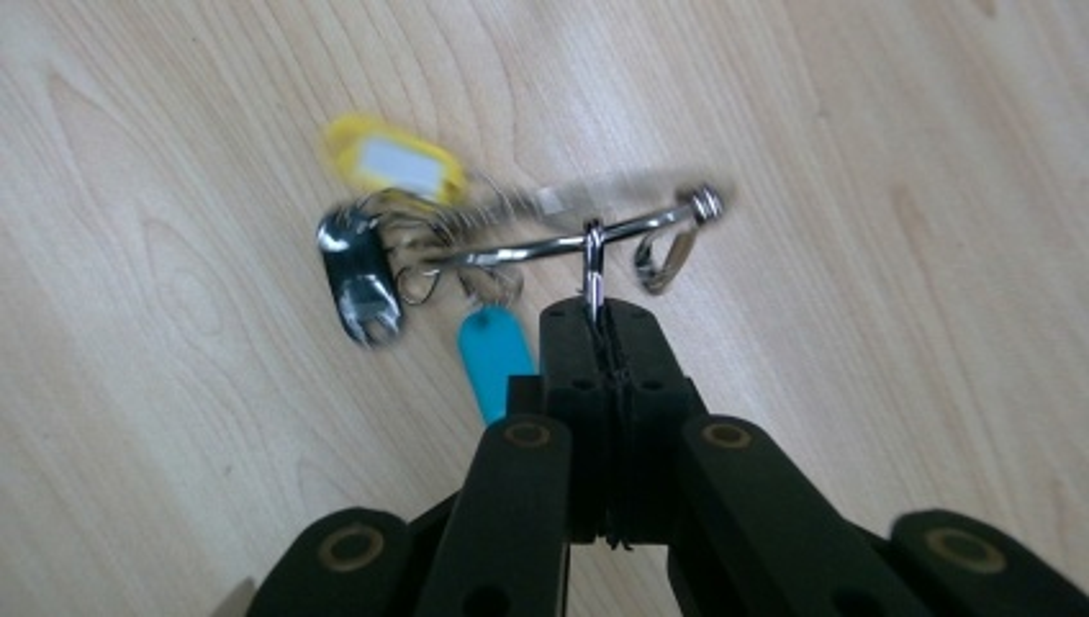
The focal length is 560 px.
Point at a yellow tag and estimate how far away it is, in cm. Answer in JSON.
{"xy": [383, 160], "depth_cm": 18.4}
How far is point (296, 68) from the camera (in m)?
0.183
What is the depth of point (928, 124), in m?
0.186
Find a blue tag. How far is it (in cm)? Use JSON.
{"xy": [496, 358], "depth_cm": 18.5}
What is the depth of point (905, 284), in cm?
18.9
